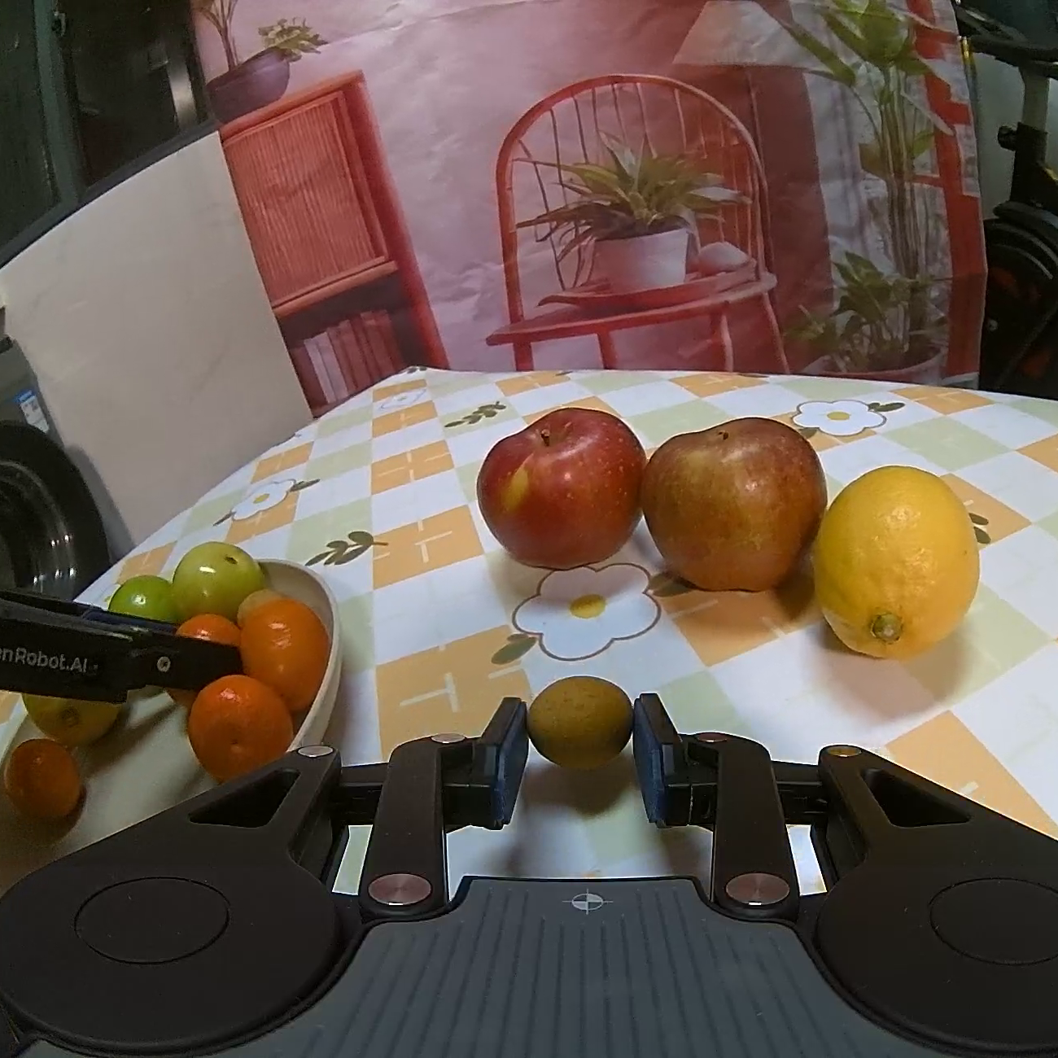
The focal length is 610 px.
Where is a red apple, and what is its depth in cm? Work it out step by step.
Location: (560, 487)
Endpoints: (492, 534), (642, 448)
Size in the image = sqrt((642 - 492)^2 + (534 - 448)^2) = 173 px
Physical size ≈ 6.6 cm
Distance = focal length * physical size / size in the image = 610 * 6.6 / 173 = 23.3 cm
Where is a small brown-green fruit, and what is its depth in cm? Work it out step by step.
Location: (580, 721)
Endpoints: (579, 676), (579, 768)
Size in the image = 768 - 676 = 92 px
Physical size ≈ 2.1 cm
Distance = focal length * physical size / size in the image = 610 * 2.1 / 92 = 13.9 cm
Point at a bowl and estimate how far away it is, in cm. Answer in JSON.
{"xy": [328, 636], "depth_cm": 20.9}
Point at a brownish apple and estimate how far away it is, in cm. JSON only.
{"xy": [731, 503], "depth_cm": 18.7}
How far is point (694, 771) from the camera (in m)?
0.10
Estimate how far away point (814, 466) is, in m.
0.19
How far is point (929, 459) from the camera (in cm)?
26.9
